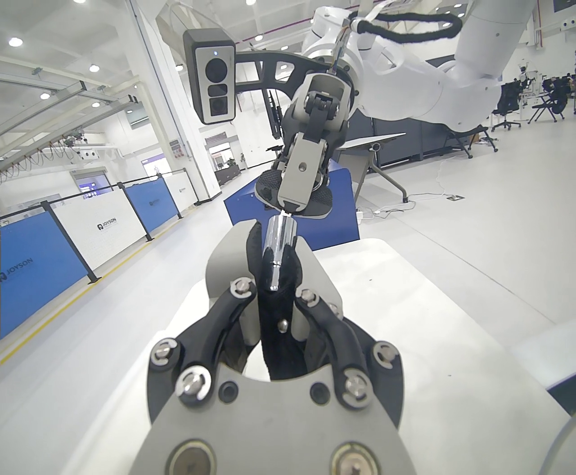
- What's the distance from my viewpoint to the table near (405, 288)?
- 0.42 meters.
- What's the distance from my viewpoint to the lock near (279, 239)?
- 0.12 meters.
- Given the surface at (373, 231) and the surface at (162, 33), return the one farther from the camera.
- The surface at (162, 33).
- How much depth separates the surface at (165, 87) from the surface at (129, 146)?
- 1.18 meters.
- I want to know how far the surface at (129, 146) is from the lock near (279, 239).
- 7.35 meters.
